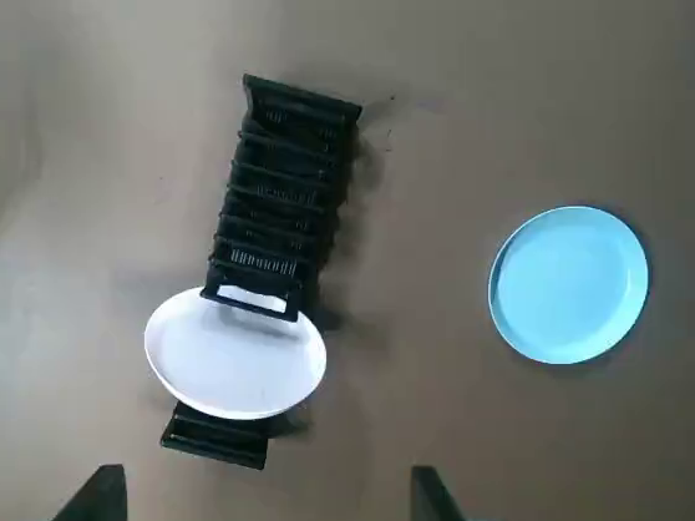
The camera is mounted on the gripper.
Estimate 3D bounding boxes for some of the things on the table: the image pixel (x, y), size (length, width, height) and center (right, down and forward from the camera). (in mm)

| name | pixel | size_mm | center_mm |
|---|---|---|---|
| black plastic dish rack | [290, 173] | [233, 128, 62] | [-70, -57, 530] |

